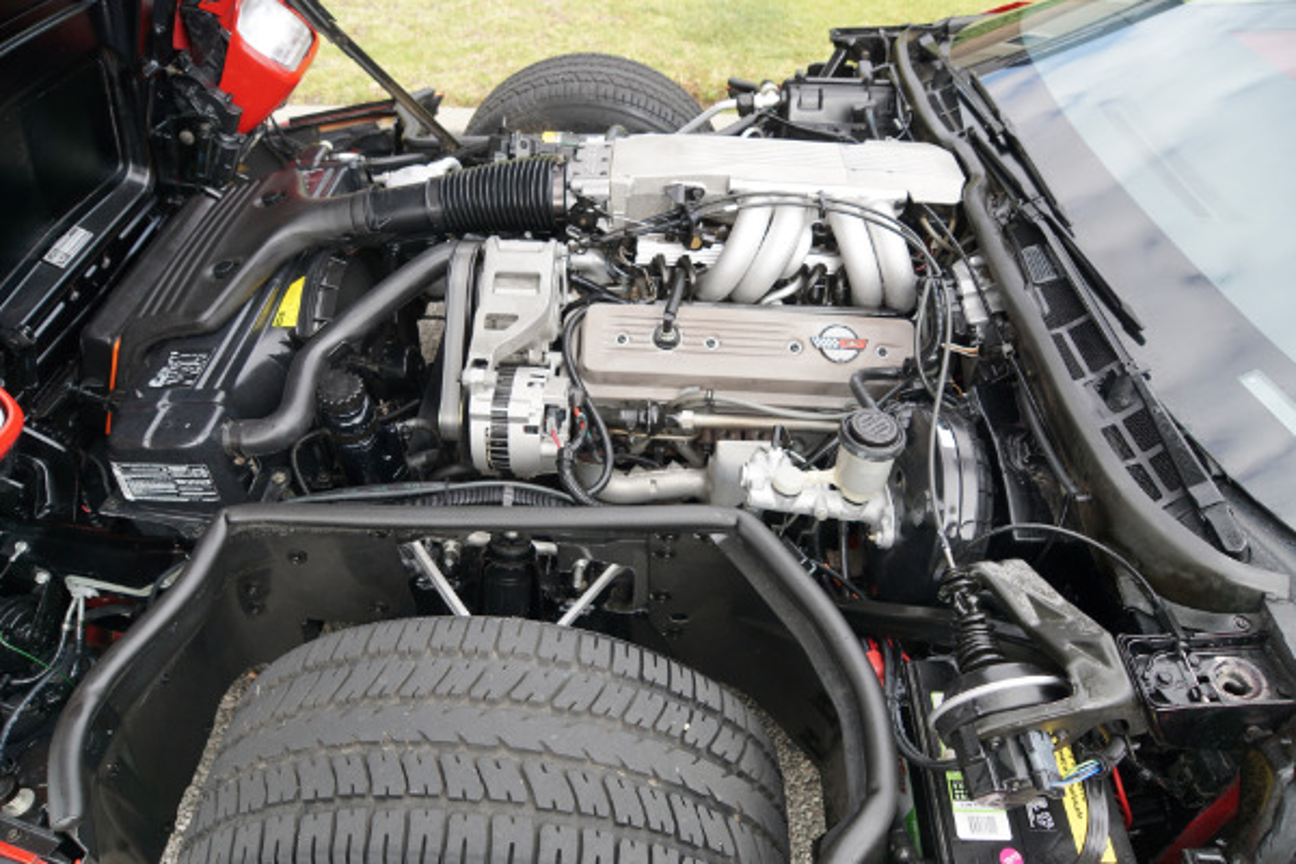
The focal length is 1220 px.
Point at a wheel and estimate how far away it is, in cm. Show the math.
Position in the image: (586, 98)
Opposite edges: (482, 102), (690, 96)
Span in the image = √((690 - 482)² + (102 - 96)²) = 208 px
Actual span ≈ 50.0 cm
Depth = focal length × actual span / span in the image = 1220 × 50.0 / 208 = 293.3 cm
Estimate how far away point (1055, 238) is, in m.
1.837
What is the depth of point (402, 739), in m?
1.357
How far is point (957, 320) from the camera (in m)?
1.886
